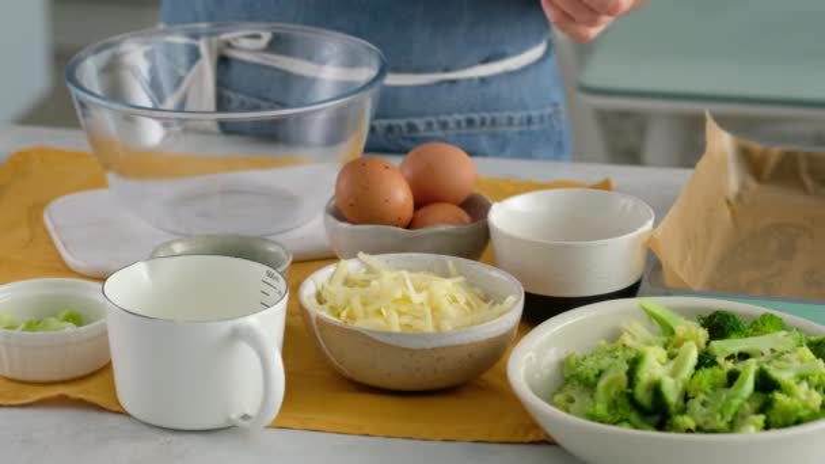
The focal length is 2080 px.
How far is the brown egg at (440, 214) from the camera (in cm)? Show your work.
Endpoints: (410, 224), (471, 219)
Physical size ≈ 3.8 cm
Size in the image = √((471 - 410)² + (224 - 219)²) = 61 px
Depth = focal length · physical size / size in the image = 2080 · 3.8 / 61 = 129.6 cm
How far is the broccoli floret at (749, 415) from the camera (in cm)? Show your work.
Endpoints: (749, 400), (749, 433)
Physical size ≈ 1.7 cm
Size in the image = 433 - 400 = 33 px
Depth = focal length · physical size / size in the image = 2080 · 1.7 / 33 = 107.2 cm
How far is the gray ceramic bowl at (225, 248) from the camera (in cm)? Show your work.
Endpoints: (155, 248), (289, 268)
Physical size ≈ 8.2 cm
Size in the image = √((289 - 155)² + (268 - 248)²) = 135 px
Depth = focal length · physical size / size in the image = 2080 · 8.2 / 135 = 126.3 cm
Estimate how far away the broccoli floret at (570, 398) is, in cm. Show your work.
Endpoints: (554, 392), (591, 407)
Physical size ≈ 2.1 cm
Size in the image = √((591 - 554)² + (407 - 392)²) = 40 px
Depth = focal length · physical size / size in the image = 2080 · 2.1 / 40 = 109.2 cm
